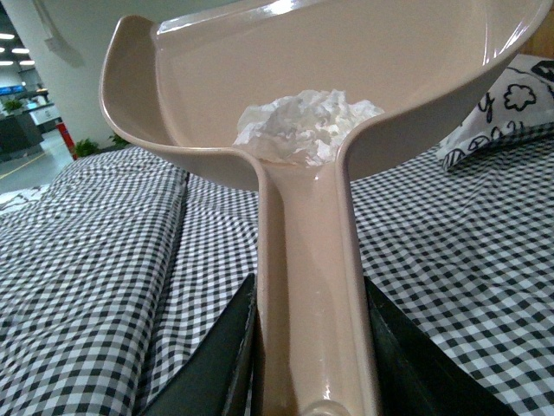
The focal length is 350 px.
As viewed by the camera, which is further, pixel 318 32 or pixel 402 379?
pixel 318 32

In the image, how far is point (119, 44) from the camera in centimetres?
21.7

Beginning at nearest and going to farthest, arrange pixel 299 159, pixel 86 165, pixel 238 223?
pixel 299 159
pixel 238 223
pixel 86 165

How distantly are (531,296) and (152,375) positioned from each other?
1.621 ft

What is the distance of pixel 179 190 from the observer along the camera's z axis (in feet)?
3.298

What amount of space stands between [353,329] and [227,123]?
0.514ft

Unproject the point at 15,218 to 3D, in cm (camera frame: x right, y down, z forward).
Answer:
(-70.1, 1.7, 92.0)

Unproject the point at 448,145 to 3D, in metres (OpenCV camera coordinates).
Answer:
(0.383, -0.149, 0.760)

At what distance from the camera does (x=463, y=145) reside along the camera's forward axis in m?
0.743

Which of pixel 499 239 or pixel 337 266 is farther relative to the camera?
pixel 499 239

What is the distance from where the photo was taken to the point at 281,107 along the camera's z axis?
173 millimetres

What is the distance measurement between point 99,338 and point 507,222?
646 millimetres

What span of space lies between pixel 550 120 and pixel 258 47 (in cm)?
81.0

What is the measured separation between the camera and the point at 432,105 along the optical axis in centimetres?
10.5

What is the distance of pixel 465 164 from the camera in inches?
31.39

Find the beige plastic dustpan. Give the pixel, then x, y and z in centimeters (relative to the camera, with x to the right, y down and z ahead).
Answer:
(217, 78), at (-3.8, -8.8, 22.6)

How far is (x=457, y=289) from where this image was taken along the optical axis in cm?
46.6

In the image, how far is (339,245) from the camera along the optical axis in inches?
3.70

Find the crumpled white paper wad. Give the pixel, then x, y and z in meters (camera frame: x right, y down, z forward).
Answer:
[303,126], at (0.013, -0.041, 0.165)
